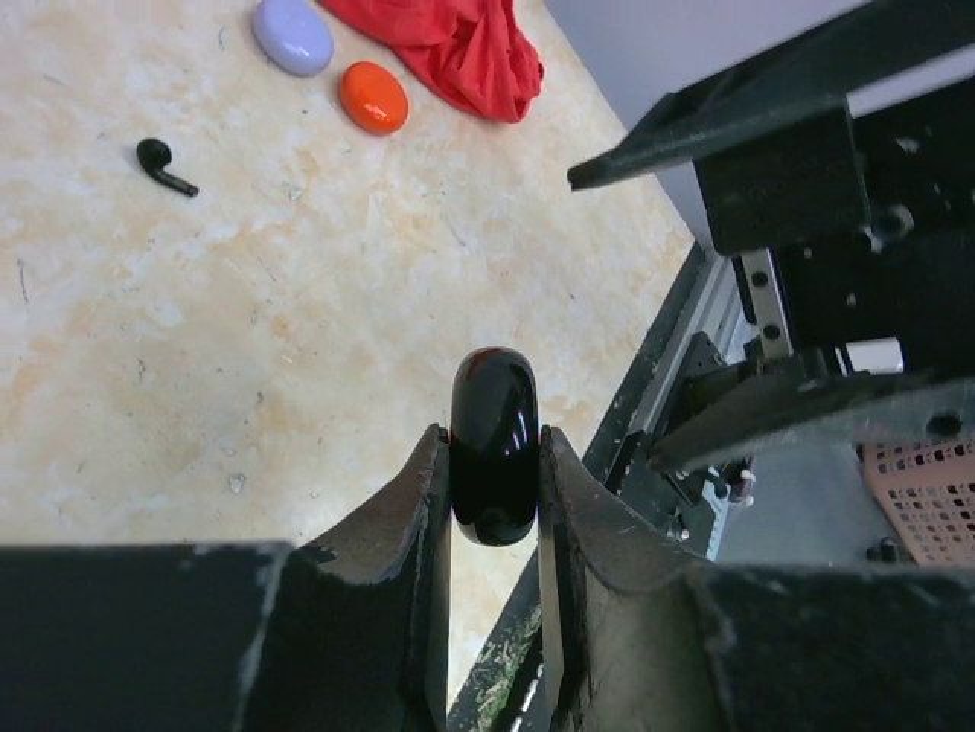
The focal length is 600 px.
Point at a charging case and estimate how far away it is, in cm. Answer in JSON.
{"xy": [494, 446], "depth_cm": 12.9}
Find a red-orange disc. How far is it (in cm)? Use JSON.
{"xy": [374, 96], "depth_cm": 39.0}
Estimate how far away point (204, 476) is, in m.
0.267
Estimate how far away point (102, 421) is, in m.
0.246
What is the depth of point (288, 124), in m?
0.359
